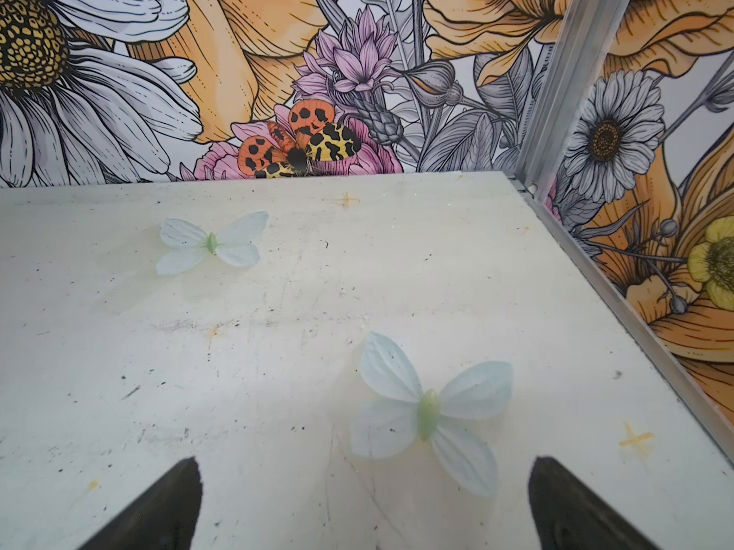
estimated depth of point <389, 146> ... 17.2 in
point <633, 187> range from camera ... 13.2 in
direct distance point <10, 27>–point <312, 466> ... 17.9 in
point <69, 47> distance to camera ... 13.1 in
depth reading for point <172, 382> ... 8.5 in
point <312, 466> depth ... 7.2 in
